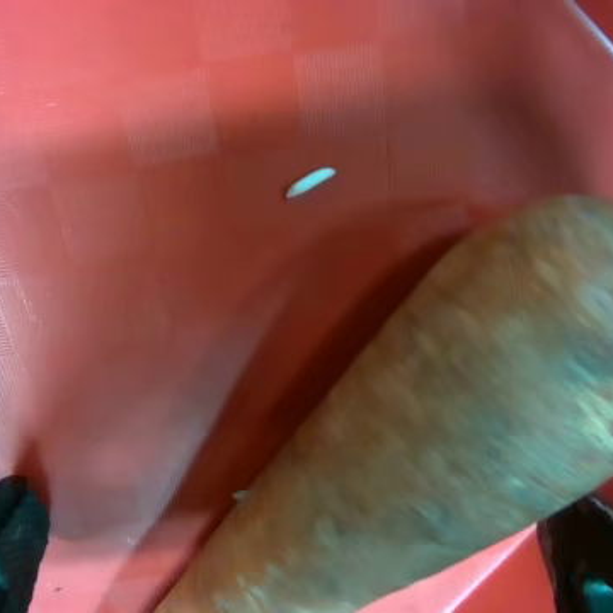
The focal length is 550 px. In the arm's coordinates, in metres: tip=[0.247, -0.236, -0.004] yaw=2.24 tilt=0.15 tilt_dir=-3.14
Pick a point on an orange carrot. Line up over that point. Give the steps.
Orange carrot: pixel (479, 409)
Going straight down, the gripper lands at: (286, 503)
Gap right in the picture ≈ 0.024 m
Gap up in the picture ≈ 0.027 m
Picture right, in the arm's axes = (cos(yaw), sin(yaw)) = (cos(2.24), sin(2.24)) = (-0.620, 0.784)
Picture up, in the arm's axes = (-sin(yaw), cos(yaw)) = (-0.784, -0.620)
Move = gap right · picture right + gap up · picture up = 0.024 · (-0.620, 0.784) + 0.027 · (-0.784, -0.620) = (-0.036, 0.002) m
Goal = tip + move = (0.247, -0.236) + (-0.036, 0.002) = (0.211, -0.234) m
Length of the move = √((-0.036)² + 0.002²) = 0.036 m
Lined up before moving (within 0.02 m)? 0.036 ≥ 0.02, so no
